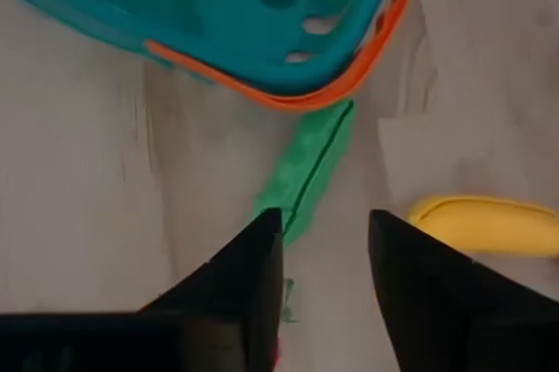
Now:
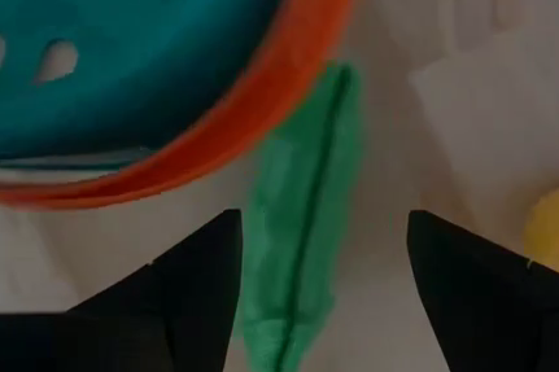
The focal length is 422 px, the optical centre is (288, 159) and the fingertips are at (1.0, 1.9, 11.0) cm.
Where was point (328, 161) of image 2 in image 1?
[332, 141]
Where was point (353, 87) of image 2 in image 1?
[352, 111]
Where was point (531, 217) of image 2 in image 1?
[418, 202]
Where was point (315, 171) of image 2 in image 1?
[326, 144]
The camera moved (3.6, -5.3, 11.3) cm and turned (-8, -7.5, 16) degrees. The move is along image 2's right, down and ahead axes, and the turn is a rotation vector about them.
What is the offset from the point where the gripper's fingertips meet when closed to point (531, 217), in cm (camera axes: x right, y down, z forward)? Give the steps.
Match in image 1: (418, 202)
Lens distortion: small
Without the rotation = (418, 202) rotated by (8, 7.5, -16) degrees = (480, 97)
Parallax in y = 97 - 217 = -120 px
Pixels from centre = 97 - 159 = -62 px
Depth = (focal length × move down - pixels from centre × move ahead) / parallax = (422 × (-5.3) - (-62) × 11.3) / (-120) = (-2236.6 - (-700.6)) / (-120) = -1536 / (-120) = 12.8 cm
Right of the camera = (x - centre x) × depth / focal length = (531 - 288) × 12.8 / 422 = 7.4 cm
Down from the camera = (y - centre y) × depth / focal length = (217 - 159) × 12.8 / 422 = 1.8 cm
Offset = (right, down, depth) - fingertips = (7.4, 1.8, 12.8) - (1.0, 1.9, 11.0) = (6.4, -0.1, 1.8) cm
Would the fingertips close on that exact spot? no
